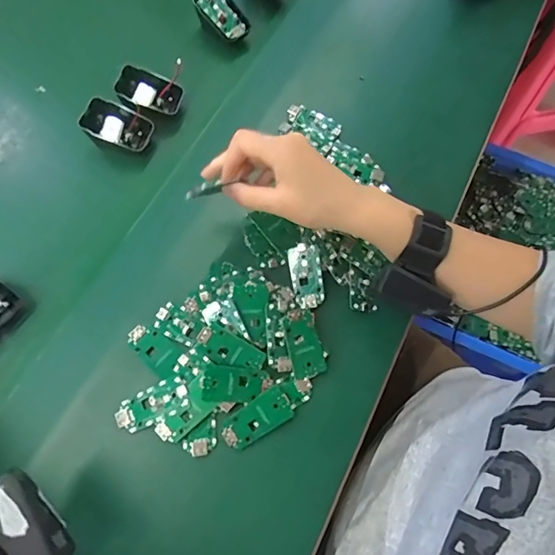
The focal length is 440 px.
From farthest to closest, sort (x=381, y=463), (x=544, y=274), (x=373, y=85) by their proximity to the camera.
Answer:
(x=373, y=85)
(x=381, y=463)
(x=544, y=274)

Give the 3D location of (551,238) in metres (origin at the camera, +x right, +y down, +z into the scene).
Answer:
(0.483, -0.069, 0.753)

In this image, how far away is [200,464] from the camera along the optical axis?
396 mm

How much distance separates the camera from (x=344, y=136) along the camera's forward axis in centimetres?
101.0

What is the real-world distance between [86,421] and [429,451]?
31.8 centimetres

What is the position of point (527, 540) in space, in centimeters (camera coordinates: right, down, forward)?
(13.4, 14.1, 23.1)

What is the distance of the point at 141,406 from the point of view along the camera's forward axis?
407 mm

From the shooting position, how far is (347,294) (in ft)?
1.456

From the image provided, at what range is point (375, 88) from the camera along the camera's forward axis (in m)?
0.895

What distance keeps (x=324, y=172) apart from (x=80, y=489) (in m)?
0.335

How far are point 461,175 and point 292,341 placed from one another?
0.809 metres

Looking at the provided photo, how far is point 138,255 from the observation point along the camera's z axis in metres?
0.523

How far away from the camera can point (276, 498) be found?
0.403 meters

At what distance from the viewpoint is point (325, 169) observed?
1.216 ft

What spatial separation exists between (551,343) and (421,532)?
0.194 meters

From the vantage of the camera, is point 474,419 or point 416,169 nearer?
point 474,419

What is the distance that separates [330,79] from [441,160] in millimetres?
318

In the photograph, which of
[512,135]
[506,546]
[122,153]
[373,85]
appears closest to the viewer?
[506,546]

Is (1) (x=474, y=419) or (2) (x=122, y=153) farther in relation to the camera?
(2) (x=122, y=153)

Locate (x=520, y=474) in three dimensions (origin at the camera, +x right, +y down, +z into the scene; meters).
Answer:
(0.145, 0.117, 0.257)

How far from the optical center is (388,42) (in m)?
0.794

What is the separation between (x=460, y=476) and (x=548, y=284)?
17.9 cm
